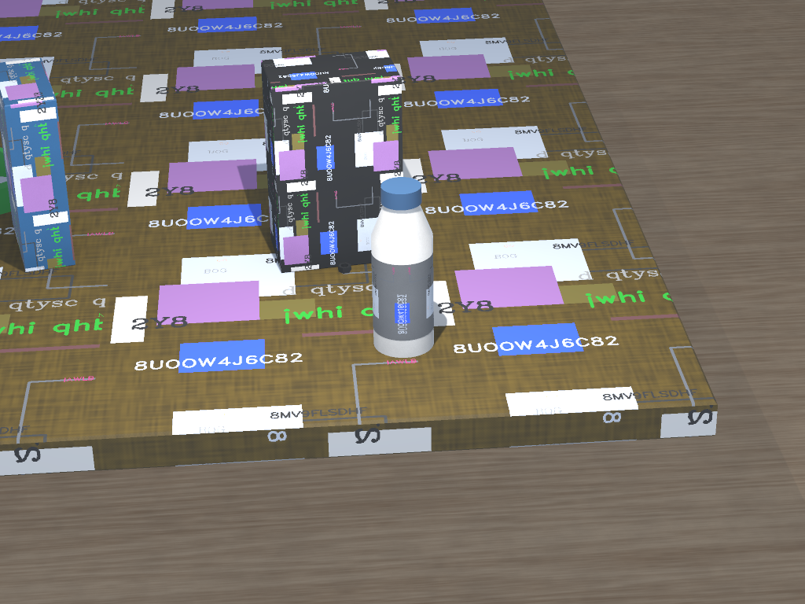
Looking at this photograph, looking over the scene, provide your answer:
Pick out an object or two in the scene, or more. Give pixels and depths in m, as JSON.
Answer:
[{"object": "bottle", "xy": [402, 272], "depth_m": 1.347}]

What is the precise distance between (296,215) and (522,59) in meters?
0.52

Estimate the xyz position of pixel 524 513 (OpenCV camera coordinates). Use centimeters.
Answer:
(18.0, 31.0, 267.8)

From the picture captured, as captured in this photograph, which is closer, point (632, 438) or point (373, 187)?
point (632, 438)

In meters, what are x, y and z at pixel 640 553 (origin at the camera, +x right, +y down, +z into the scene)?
(0.338, 0.357, 2.589)

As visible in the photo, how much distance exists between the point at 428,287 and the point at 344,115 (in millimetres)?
174

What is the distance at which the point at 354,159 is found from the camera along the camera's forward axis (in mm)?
1469

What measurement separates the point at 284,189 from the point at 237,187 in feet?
0.63

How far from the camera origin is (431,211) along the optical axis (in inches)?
63.06

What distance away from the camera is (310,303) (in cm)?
145.9

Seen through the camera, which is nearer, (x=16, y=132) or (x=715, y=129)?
(x=16, y=132)

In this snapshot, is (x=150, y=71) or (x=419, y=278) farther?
(x=150, y=71)

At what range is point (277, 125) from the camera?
144.2 cm

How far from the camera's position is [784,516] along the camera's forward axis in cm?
266.1

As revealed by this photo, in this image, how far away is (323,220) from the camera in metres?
1.49

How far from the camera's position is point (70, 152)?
1.73m

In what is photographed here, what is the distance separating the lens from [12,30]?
6.622 feet

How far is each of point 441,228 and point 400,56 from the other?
0.41m
